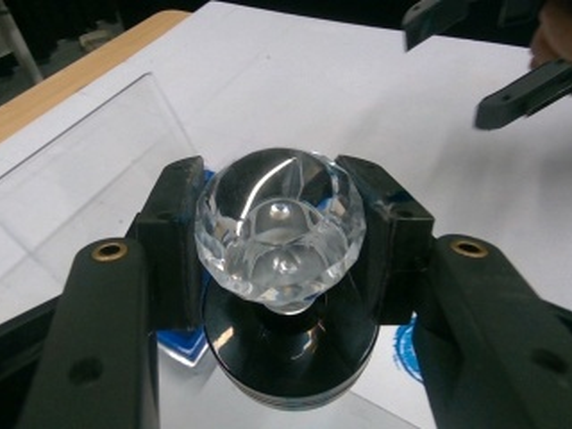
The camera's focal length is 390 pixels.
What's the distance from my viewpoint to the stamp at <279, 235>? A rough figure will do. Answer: 9 centimeters
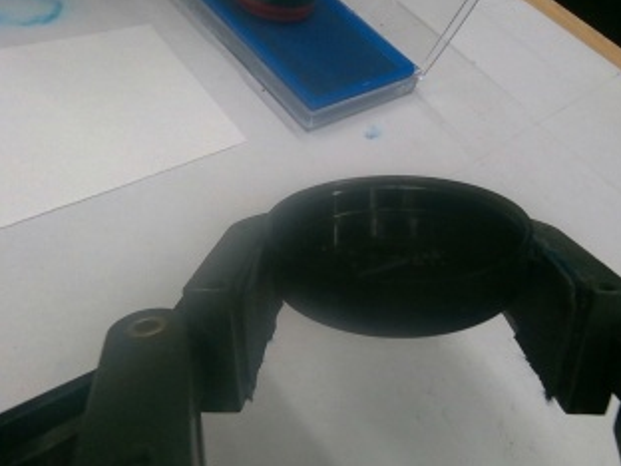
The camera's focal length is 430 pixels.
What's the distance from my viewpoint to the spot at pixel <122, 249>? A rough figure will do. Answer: 18 centimeters
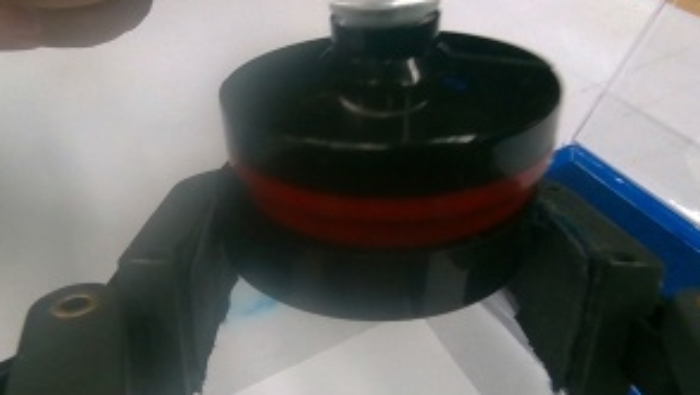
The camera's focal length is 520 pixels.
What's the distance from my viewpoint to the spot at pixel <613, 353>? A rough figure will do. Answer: 8 centimeters
